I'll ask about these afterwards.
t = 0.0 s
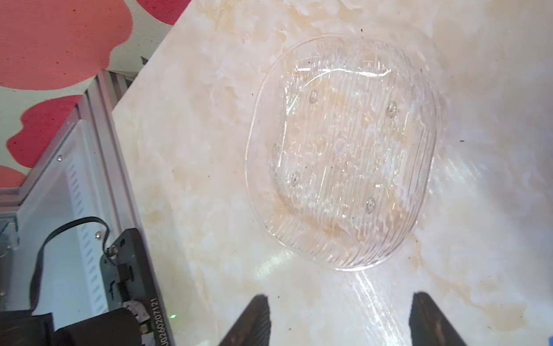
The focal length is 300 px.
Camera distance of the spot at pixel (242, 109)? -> 0.280m.
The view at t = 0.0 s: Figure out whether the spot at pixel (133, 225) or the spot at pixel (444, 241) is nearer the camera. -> The spot at pixel (444, 241).
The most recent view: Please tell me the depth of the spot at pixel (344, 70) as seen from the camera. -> 0.213m.
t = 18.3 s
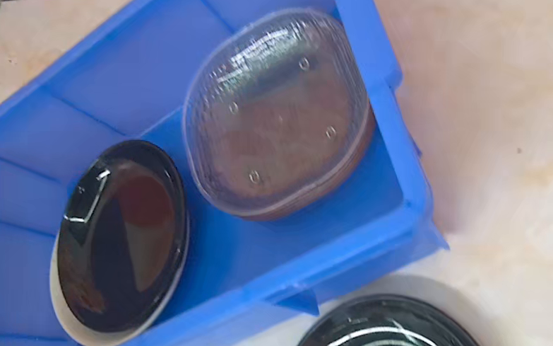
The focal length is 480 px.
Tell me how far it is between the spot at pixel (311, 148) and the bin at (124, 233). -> 0.191m.
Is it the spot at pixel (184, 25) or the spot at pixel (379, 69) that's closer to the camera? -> The spot at pixel (379, 69).
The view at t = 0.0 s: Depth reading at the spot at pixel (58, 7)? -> 0.372m.
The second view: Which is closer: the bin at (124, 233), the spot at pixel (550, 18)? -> The spot at pixel (550, 18).
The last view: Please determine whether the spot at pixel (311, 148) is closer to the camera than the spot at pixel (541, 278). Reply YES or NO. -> NO.
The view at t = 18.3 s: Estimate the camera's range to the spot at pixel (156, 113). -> 0.469m.
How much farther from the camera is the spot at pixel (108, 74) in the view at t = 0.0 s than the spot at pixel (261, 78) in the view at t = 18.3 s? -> 0.067m.
